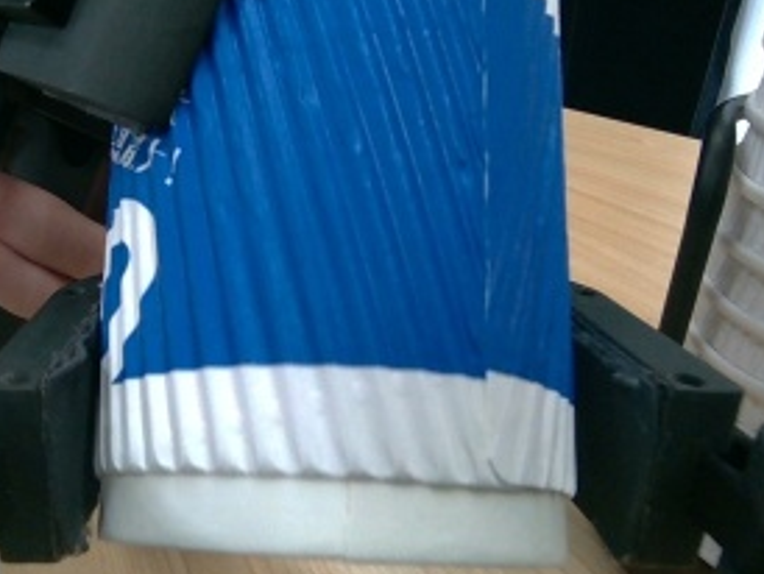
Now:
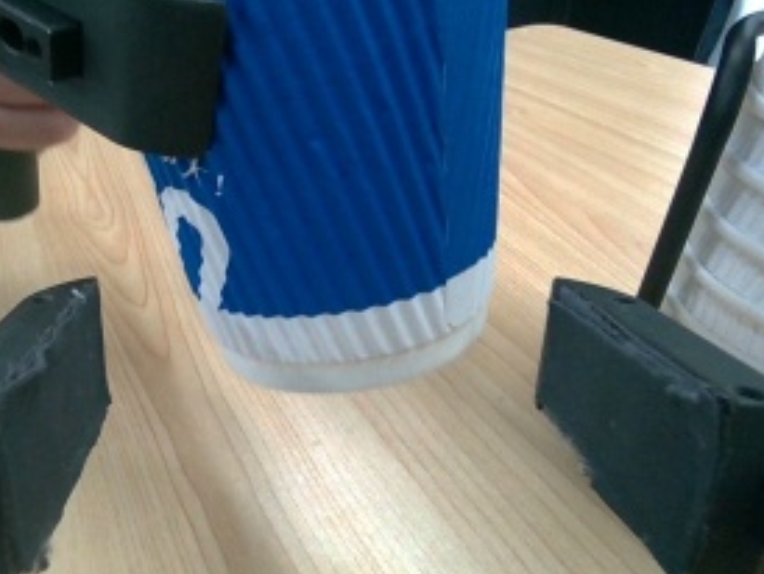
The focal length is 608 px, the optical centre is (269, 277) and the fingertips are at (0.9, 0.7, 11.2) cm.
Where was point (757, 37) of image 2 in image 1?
[736, 122]
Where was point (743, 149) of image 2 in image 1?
[735, 229]
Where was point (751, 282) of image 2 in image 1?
[761, 362]
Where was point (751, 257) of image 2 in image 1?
[757, 337]
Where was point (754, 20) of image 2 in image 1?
[733, 105]
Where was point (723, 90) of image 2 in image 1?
[708, 175]
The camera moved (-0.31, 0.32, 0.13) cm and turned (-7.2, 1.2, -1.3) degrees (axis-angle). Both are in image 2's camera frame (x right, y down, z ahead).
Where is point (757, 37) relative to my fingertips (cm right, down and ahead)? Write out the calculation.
Same point in image 1: (736, 122)
Lens distortion: small
Corrected for the turn = (736, 122) rotated by (7.2, -1.2, 1.3) degrees = (738, 52)
Shift in x = 738 - 757 = -19 px
Pixels from centre = 738 - 269 = 469 px
Depth = (focal length * move right - pixels from centre * move ahead) / shift = (608 * (-0.31) - 469 * 0.13) / (-19) = (-188.48 - 60.97) / (-19) = -249.45 / (-19) = 13.1 cm
Right of the camera = (x - centre x) * depth / focal length = (757 - 269) * 13.1 / 608 = 10.5 cm
Down from the camera = (y - centre y) * depth / focal length = (37 - 277) * 13.1 / 608 = -5.2 cm
From the fingertips = (right, down, depth) - fingertips = (10.5, -5.2, 13.1) - (0.9, 0.7, 11.2) = (9.6, -5.9, 1.9) cm
Between the fingers? no
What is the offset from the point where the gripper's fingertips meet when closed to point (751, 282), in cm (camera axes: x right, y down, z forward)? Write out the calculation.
Same point in image 1: (761, 362)
Lens distortion: small
Corrected for the turn = (761, 362) rotated by (7.2, -1.2, 1.3) degrees = (734, 295)
Shift in x = 734 - 751 = -17 px
Pixels from centre = 734 - 269 = 465 px
Depth = (focal length * move right - pixels from centre * move ahead) / shift = (608 * (-0.31) - 465 * 0.13) / (-17) = (-188.48 - 60.45) / (-17) = -248.93 / (-17) = 14.6 cm
Right of the camera = (x - centre x) * depth / focal length = (751 - 269) * 14.6 / 608 = 11.6 cm
Down from the camera = (y - centre y) * depth / focal length = (282 - 277) * 14.6 / 608 = 0.1 cm
From the fingertips = (right, down, depth) - fingertips = (11.6, 0.1, 14.6) - (0.9, 0.7, 11.2) = (10.7, -0.6, 3.4) cm
Between the fingers? no
